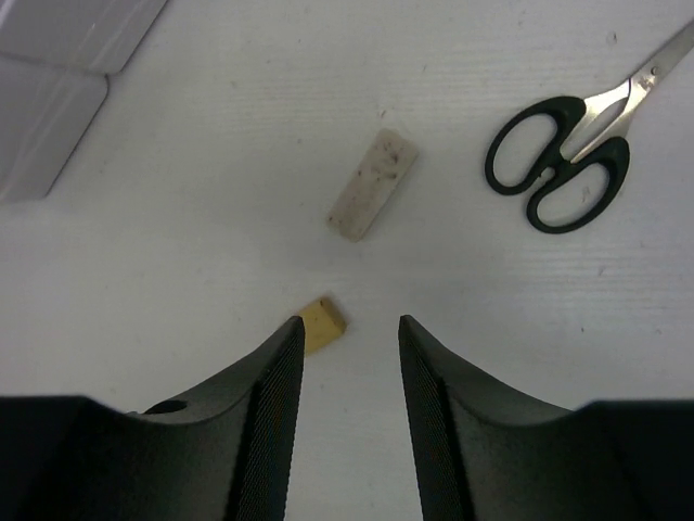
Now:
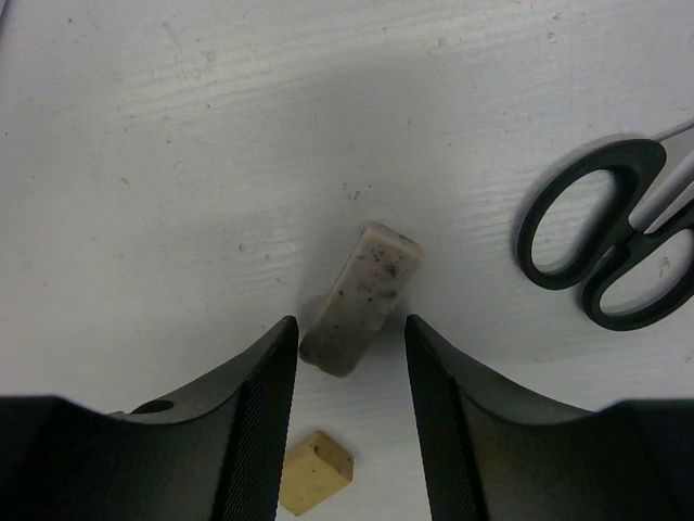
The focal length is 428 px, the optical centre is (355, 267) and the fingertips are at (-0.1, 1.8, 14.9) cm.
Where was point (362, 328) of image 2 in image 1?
[372, 201]
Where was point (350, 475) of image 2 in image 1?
[342, 330]
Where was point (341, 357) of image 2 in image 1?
[354, 223]
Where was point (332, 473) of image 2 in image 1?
[329, 323]
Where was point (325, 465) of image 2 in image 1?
[325, 315]
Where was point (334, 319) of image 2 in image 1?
[352, 192]
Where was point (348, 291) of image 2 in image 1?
[364, 172]
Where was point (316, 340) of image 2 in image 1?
[338, 207]
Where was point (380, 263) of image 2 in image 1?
[387, 152]
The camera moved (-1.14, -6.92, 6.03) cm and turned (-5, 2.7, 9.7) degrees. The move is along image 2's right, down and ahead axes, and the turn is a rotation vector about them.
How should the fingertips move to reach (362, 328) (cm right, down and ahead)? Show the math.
In image 1: (372, 201)
Lens distortion: small
Without the rotation = (372, 201) rotated by (5, -2.7, -9.7) degrees = (337, 162)
Disparity in y = 162 - 328 = -166 px
Pixels from centre = 162 - 267 = -105 px
Depth = (focal length * move down - pixels from centre * move ahead) / disparity = (428 * (-6.92) - (-105) * 6.03) / (-166) = (-2961.76 - (-633.15)) / (-166) = -2328.61 / (-166) = 14.0 cm
Right of the camera = (x - centre x) * depth / focal length = (362 - 355) * 14.0 / 428 = 0.2 cm
Down from the camera = (y - centre y) * depth / focal length = (328 - 267) * 14.0 / 428 = 2.0 cm
Offset = (right, down, depth) - fingertips = (0.2, 2.0, 14.0) - (-0.1, 1.8, 14.9) = (0.3, 0.2, -0.9) cm
Between the fingers? yes
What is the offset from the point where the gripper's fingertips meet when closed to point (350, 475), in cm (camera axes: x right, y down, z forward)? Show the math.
In image 1: (342, 330)
Lens distortion: small
Without the rotation = (342, 330) rotated by (5, -2.7, -9.7) degrees = (330, 295)
Disparity in y = 295 - 475 = -180 px
Pixels from centre = 295 - 267 = 28 px
Depth = (focal length * move down - pixels from centre * move ahead) / disparity = (428 * (-6.92) - 28 * 6.03) / (-180) = (-2961.76 - 168.84) / (-180) = -3130.6 / (-180) = 17.4 cm
Right of the camera = (x - centre x) * depth / focal length = (350 - 355) * 17.4 / 428 = -0.2 cm
Down from the camera = (y - centre y) * depth / focal length = (475 - 267) * 17.4 / 428 = 8.5 cm
Offset = (right, down, depth) - fingertips = (-0.2, 8.5, 17.4) - (-0.1, 1.8, 14.9) = (-0.1, 6.7, 2.5) cm
Between the fingers? no
